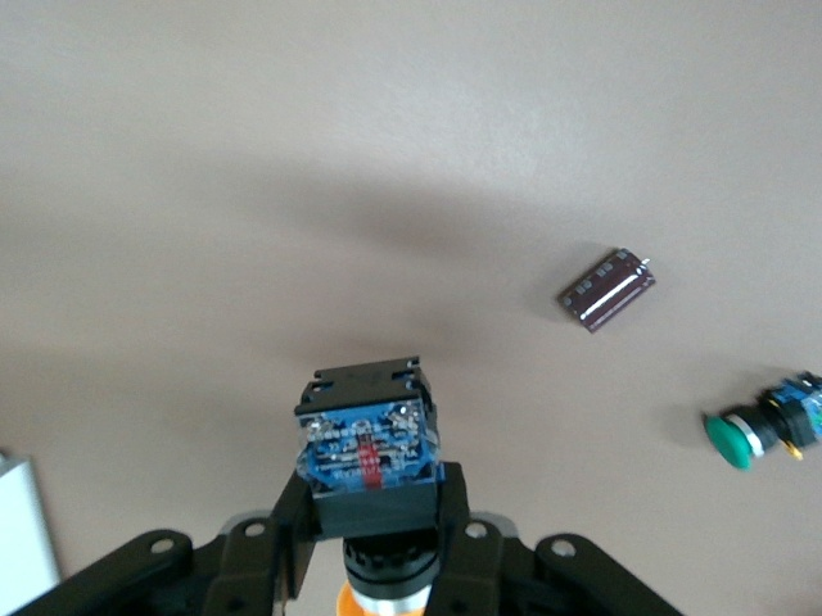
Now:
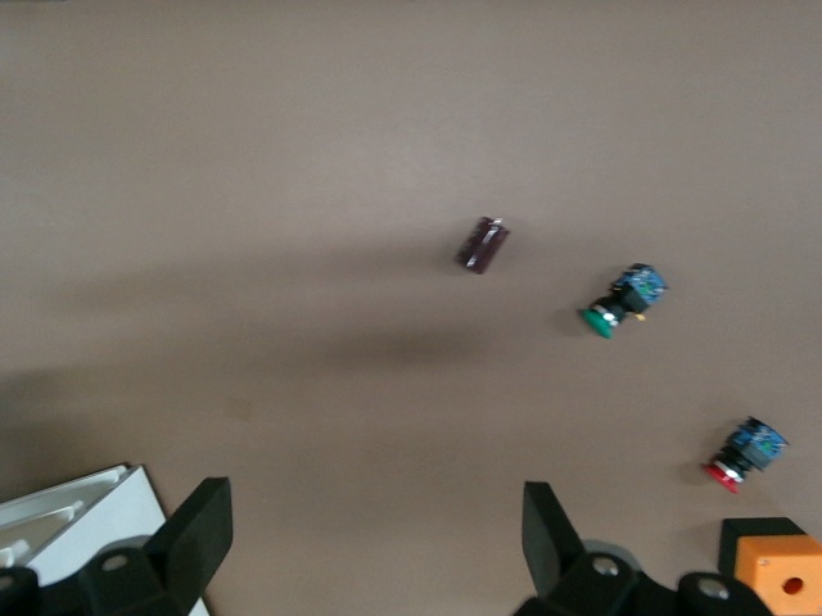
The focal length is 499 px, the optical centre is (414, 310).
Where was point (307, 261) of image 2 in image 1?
[338, 239]
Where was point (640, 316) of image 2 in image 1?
[797, 452]
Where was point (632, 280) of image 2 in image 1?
[808, 400]
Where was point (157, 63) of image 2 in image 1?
out of view
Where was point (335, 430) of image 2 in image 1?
hidden
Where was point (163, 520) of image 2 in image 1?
[42, 535]
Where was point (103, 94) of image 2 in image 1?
out of view
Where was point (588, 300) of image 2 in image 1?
[721, 404]
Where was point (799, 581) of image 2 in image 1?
out of view
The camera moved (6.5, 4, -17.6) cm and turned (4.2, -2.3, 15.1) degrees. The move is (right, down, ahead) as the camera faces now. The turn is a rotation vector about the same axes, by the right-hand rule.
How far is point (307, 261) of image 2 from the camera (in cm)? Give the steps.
In image 1: (338, 239)
Lens distortion: small
Without the rotation = (338, 239) rotated by (-4.2, 2.3, -15.1) degrees = (348, 295)
Shift in x = 348 - 307 = 41 px
Pixels from centre = 348 - 414 = -66 px
Depth = (focal length * move right - pixels from centre * move ahead) / shift = (499 * 6.5 - (-66) * (-17.6)) / 41 = (3243.5 - 1161.6) / 41 = 2081.9 / 41 = 50.8 cm
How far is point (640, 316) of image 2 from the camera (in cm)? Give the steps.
In image 1: (797, 452)
Lens distortion: small
Without the rotation = (797, 452) rotated by (-4.2, 2.3, -15.1) degrees = (867, 384)
Shift in x = 867 - 640 = 227 px
Pixels from centre = 867 - 414 = 453 px
Depth = (focal length * move right - pixels from centre * move ahead) / shift = (499 * 6.5 - 453 * (-17.6)) / 227 = (3243.5 - (-7972.8)) / 227 = 11216.3 / 227 = 49.4 cm
